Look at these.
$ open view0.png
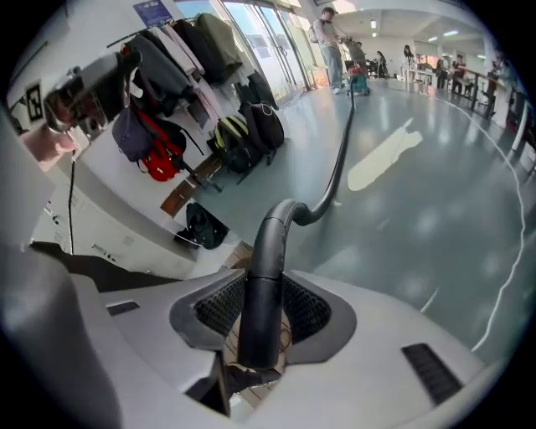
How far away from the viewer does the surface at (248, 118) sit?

850 millimetres.

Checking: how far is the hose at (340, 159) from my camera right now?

658 millimetres.

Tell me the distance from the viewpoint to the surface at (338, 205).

525 millimetres.

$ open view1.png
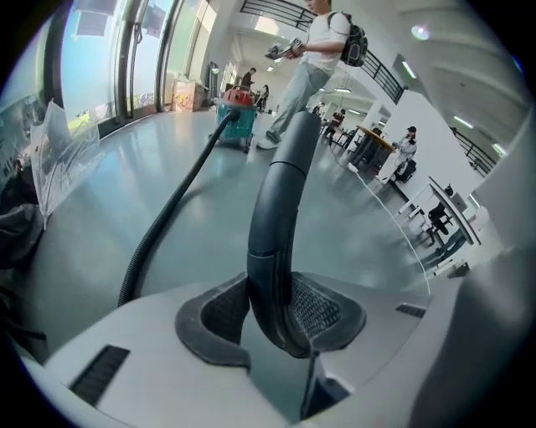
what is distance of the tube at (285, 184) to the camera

103 millimetres.

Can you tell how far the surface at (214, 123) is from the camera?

1411 millimetres.

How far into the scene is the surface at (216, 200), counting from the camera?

565 millimetres.

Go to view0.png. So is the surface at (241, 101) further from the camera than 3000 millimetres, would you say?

No.

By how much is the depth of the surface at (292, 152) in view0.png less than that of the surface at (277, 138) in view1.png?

203 millimetres.

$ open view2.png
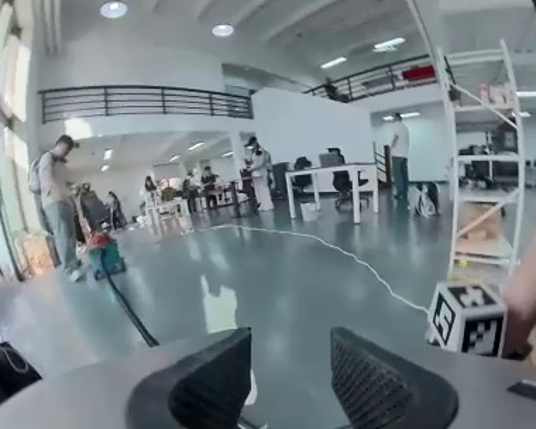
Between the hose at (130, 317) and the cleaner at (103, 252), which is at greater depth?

The cleaner.

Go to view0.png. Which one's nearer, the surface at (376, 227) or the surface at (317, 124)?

The surface at (376, 227).

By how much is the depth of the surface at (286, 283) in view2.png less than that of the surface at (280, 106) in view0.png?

285 millimetres.

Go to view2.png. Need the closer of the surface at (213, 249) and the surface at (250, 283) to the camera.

The surface at (250, 283).

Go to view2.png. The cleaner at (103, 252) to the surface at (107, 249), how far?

70 millimetres.

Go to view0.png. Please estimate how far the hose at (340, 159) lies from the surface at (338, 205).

329 millimetres.

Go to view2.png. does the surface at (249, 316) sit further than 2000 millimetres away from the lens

No.

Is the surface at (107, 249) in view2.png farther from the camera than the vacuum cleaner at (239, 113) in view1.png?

Yes.

